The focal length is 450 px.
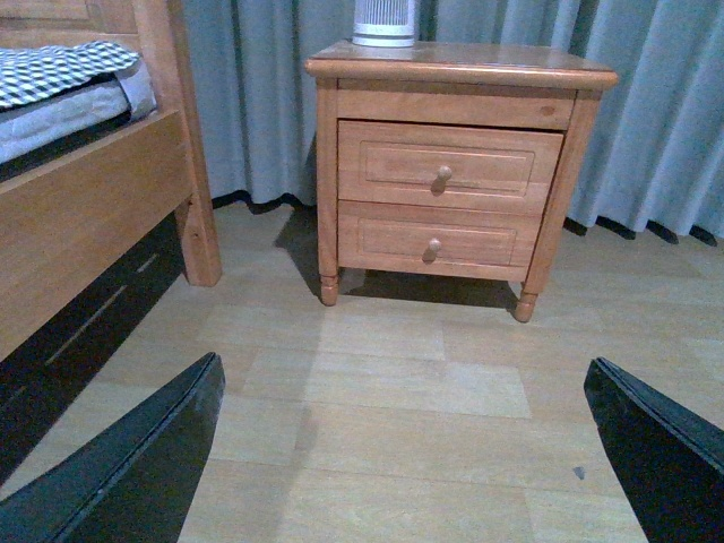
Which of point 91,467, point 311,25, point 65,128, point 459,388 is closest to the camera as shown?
point 91,467

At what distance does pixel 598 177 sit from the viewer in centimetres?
114.3

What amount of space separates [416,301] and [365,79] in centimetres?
47.8

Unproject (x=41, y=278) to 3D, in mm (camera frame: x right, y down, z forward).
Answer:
(-371, 1, 518)

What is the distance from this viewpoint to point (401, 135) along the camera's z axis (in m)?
0.750

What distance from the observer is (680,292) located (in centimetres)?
104.4

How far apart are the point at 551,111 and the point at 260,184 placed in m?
0.760

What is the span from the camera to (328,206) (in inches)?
32.43

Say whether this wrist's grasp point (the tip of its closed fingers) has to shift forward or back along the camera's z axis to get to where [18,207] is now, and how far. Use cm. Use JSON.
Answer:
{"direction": "forward", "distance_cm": 38.0}

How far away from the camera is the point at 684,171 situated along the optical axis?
112.4 cm

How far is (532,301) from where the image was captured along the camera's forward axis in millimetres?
890

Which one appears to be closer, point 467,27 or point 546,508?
point 546,508

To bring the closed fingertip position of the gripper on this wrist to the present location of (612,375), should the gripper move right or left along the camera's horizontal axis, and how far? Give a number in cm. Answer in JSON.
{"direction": "right", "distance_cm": 4.2}

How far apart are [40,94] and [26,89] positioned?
0.013 meters

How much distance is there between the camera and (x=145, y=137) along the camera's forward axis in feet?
2.254

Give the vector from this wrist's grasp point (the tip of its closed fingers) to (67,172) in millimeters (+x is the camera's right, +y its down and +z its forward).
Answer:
(-364, -149, 439)

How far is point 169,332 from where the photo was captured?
87.5 centimetres

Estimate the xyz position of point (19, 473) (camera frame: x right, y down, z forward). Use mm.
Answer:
(-460, 263, 602)

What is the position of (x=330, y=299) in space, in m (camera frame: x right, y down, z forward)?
(-0.065, 0.045, 0.952)

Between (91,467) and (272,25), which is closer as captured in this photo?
(91,467)

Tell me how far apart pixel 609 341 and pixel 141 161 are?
2.957ft

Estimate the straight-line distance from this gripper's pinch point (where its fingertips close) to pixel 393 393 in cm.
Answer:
68.5

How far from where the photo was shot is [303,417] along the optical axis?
0.713m

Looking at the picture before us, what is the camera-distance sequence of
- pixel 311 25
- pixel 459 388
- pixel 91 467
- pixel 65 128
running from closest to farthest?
pixel 91 467
pixel 65 128
pixel 459 388
pixel 311 25

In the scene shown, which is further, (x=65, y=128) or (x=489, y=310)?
(x=489, y=310)

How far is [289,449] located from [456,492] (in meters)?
0.245

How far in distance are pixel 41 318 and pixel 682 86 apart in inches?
50.71
